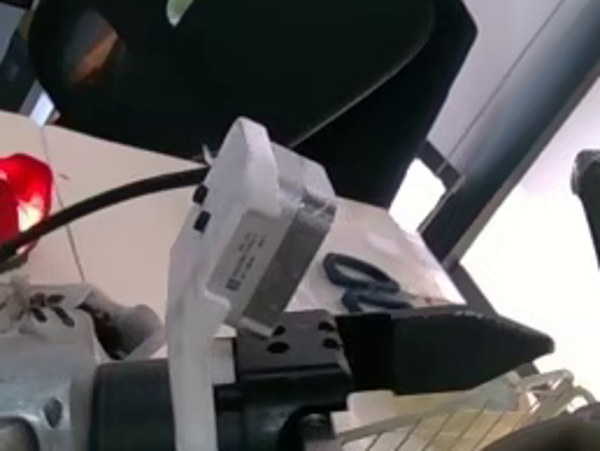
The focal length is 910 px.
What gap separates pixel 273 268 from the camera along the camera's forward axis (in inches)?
8.58

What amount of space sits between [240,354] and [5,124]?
19.51 inches

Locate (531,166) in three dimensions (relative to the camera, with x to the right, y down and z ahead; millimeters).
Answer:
(286, -78, 1165)

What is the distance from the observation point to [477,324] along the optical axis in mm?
284

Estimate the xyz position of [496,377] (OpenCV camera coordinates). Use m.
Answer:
(0.061, 0.047, 0.300)

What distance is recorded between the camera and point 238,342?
240mm

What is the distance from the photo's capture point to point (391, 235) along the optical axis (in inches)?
34.53

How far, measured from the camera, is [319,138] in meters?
1.043

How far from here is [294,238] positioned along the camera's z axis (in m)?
0.214

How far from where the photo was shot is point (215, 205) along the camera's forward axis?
8.90 inches

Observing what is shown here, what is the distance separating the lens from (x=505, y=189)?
3.838 feet

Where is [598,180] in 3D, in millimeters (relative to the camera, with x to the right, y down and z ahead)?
(31, -5, 100)

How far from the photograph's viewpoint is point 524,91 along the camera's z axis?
1.150m
